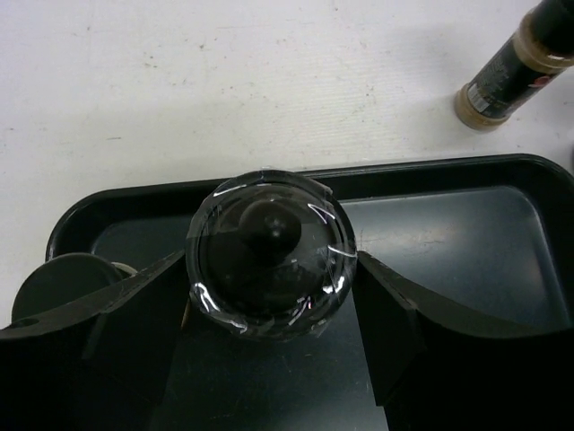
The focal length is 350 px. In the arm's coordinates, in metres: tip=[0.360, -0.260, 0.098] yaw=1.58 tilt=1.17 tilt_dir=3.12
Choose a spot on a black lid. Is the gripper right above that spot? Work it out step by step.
Black lid: at (272, 251)
Going straight down, the gripper lands at: (269, 259)
Error right in the image ≈ 0.000 m
Error up in the image ≈ -0.008 m, ignoring height (the point only appears above the landing spot because of the viewpoint)
Image right, in the arm's axes = (cos(yaw), sin(yaw)) = (cos(1.58), sin(1.58)) = (-0.009, 1.000)
Image up, in the arm's axes = (-sin(yaw), cos(yaw)) = (-1.000, -0.009)
Move = error right · image right + error up · image up = 0.000 · (-0.009, 1.000) + (-0.008) · (-1.000, -0.009) = (0.008, 0.000) m
Goal = tip + move = (0.360, -0.260) + (0.008, 0.000) = (0.368, -0.260) m
Length of the move = √(0.008² + 0.000²) = 0.008 m
Lined up (within 0.02 m)? 0.008 < 0.02, so yes
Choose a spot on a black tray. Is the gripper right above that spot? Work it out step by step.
Black tray: at (477, 229)
Going straight down, the gripper lands at: (269, 259)
Error right in the image ≈ 0.146 m
Error up in the image ≈ 0.036 m
Image right, in the arm's axes = (cos(yaw), sin(yaw)) = (cos(1.58), sin(1.58)) = (-0.009, 1.000)
Image up, in the arm's axes = (-sin(yaw), cos(yaw)) = (-1.000, -0.009)
Move = error right · image right + error up · image up = 0.146 · (-0.009, 1.000) + 0.036 · (-1.000, -0.009) = (-0.037, 0.146) m
Goal = tip + move = (0.360, -0.260) + (-0.037, 0.146) = (0.323, -0.114) m
Length of the move = √((-0.037)² + 0.146²) = 0.151 m
Lined up (within 0.02 m)? 0.151 ≥ 0.02, so no
